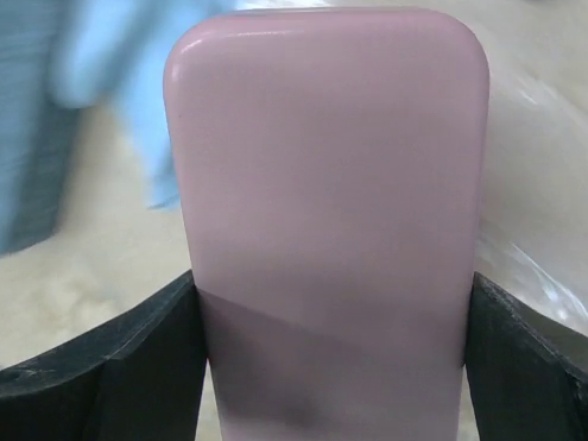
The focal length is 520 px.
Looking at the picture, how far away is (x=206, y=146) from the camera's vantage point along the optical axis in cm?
11.1

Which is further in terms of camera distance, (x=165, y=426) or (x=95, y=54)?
(x=95, y=54)

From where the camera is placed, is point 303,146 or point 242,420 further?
point 242,420

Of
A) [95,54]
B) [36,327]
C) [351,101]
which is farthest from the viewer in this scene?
[36,327]

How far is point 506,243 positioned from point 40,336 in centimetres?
22.9

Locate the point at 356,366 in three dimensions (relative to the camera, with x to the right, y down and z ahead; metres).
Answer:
(0.016, 0.038, 0.132)

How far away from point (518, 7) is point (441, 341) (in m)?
0.128

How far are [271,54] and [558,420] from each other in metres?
0.083

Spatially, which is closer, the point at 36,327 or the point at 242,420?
the point at 242,420

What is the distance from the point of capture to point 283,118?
0.107 metres

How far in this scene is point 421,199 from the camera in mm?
111

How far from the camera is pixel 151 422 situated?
0.100 meters

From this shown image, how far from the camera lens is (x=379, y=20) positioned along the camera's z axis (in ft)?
0.324

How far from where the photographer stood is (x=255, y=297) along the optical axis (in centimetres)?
12.7

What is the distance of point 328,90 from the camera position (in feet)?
0.342

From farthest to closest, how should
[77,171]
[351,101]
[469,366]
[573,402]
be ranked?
[77,171] > [469,366] > [351,101] > [573,402]

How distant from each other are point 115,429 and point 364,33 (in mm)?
82

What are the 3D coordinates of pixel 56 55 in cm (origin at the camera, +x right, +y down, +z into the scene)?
(-8.9, -6.2, 20.1)

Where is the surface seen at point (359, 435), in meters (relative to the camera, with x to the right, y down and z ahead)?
(0.018, 0.059, 0.141)

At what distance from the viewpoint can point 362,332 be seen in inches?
5.02

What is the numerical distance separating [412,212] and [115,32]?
0.481 feet

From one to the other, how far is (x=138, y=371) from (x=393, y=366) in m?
0.065

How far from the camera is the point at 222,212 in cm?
11.8
